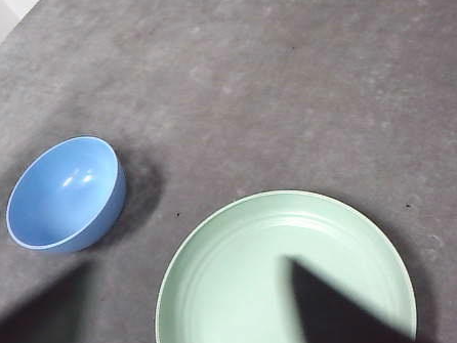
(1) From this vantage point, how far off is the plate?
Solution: 38.3cm
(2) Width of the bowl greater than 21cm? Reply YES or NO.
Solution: NO
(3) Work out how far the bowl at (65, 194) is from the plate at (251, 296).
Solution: 25.2cm
